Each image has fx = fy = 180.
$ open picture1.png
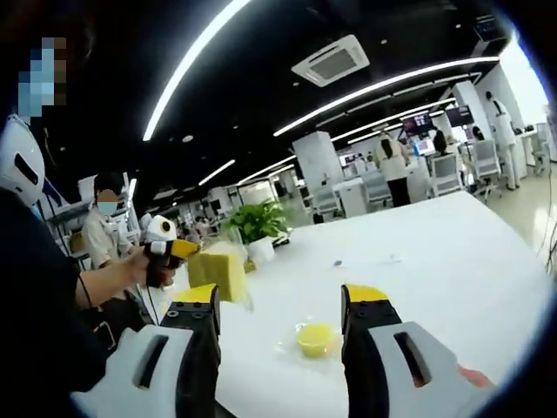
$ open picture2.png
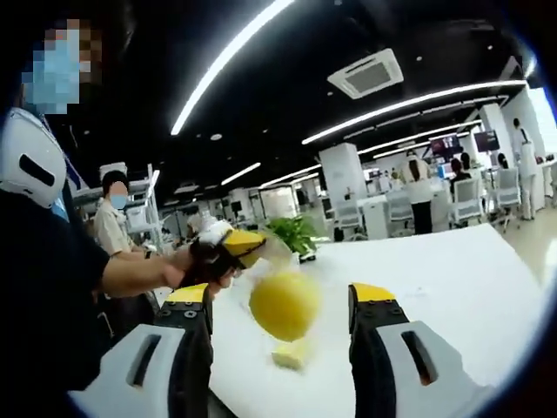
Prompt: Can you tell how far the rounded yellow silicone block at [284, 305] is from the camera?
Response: 0.15 m

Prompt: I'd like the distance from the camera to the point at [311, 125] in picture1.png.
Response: 4.95 m

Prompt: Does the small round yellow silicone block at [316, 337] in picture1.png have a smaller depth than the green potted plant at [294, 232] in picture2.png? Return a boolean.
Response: true

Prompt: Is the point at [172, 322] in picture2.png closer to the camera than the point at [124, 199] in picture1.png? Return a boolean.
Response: true

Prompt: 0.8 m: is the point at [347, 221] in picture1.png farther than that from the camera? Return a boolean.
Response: true

